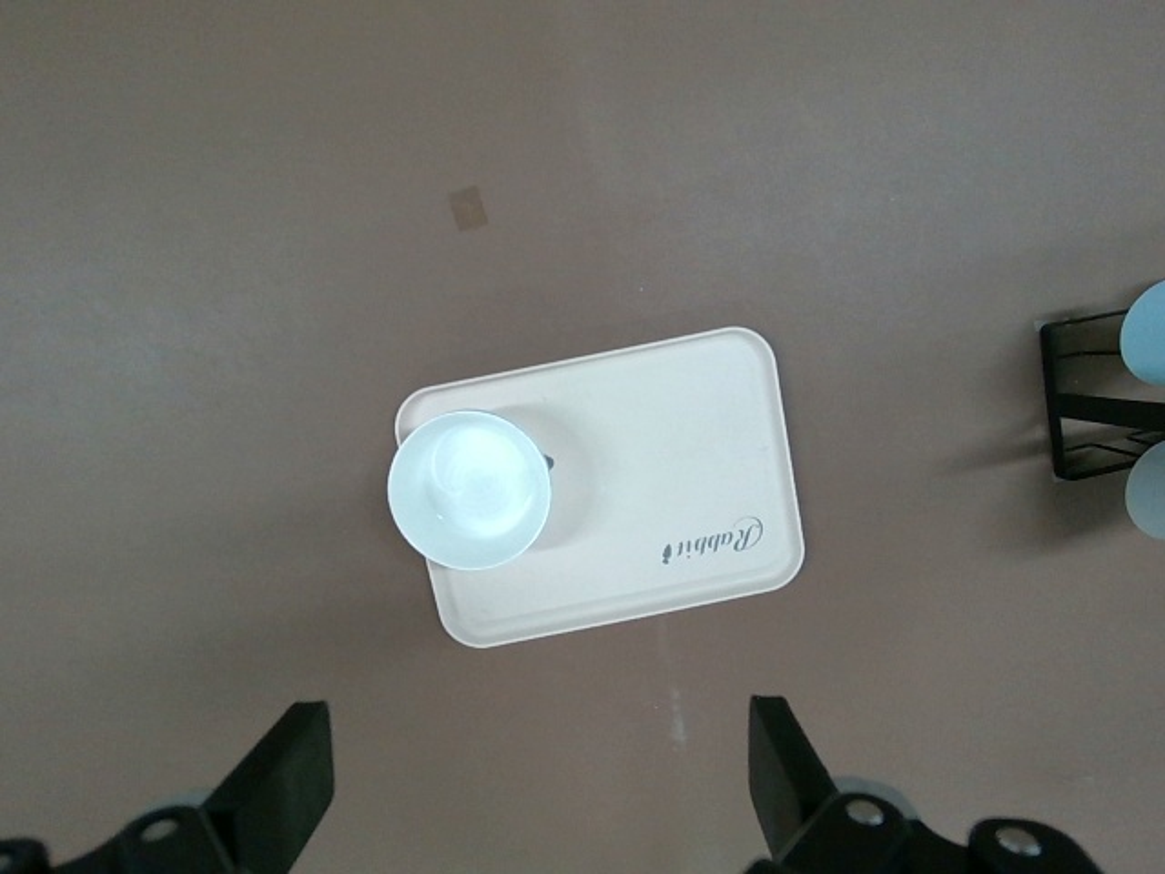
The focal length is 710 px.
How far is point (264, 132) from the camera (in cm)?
53.0
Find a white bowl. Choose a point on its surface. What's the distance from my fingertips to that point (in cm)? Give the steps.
Where the fingertips would meet: at (543, 711), depth ≈ 16.4 cm
White bowl: at (470, 488), depth ≈ 55.8 cm
Forward = object depth - fingertip depth = 55.8 - 16.4 = 39.4 cm
Right of the fingertips ≈ -8.2 cm
Down from the fingertips ≈ -2.8 cm
Total distance = √(forward² + right² + down²) = √(39.4² + (-8.2)² + (-2.8)²) = 40.3 cm
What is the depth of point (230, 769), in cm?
60.5
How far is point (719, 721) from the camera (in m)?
0.61
